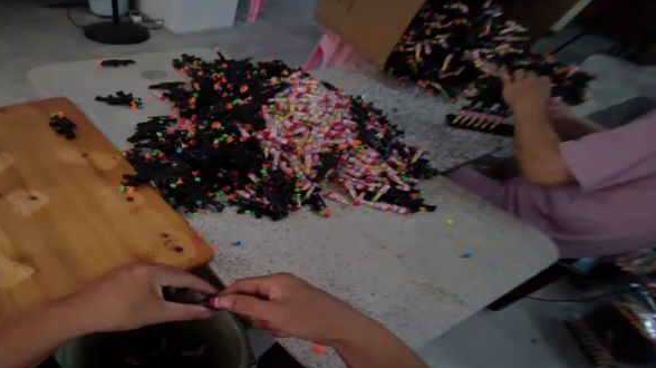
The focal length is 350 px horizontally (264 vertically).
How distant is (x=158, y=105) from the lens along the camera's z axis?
0.863 meters

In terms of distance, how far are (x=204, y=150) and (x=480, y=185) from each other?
0.724 m

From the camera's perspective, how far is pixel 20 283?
0.359 m

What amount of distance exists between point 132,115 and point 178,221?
440 millimetres

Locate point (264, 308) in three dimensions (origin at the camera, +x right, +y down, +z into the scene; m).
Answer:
(-0.050, 0.152, 0.317)

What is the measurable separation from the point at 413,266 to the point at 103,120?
754 millimetres

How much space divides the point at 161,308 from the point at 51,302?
0.101 m

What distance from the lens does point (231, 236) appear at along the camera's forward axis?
1.907 ft

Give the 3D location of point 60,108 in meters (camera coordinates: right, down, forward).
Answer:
(-0.609, -0.262, 0.762)

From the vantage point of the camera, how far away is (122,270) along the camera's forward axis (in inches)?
10.73

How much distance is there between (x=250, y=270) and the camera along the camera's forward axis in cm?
52.9

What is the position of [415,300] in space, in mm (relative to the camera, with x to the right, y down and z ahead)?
(137, 244, 611)

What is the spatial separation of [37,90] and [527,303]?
72.21 inches

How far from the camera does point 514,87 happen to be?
107.7cm

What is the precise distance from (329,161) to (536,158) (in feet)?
1.380

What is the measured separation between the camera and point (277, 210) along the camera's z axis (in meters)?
0.678

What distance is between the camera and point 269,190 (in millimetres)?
691

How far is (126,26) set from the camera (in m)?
2.154
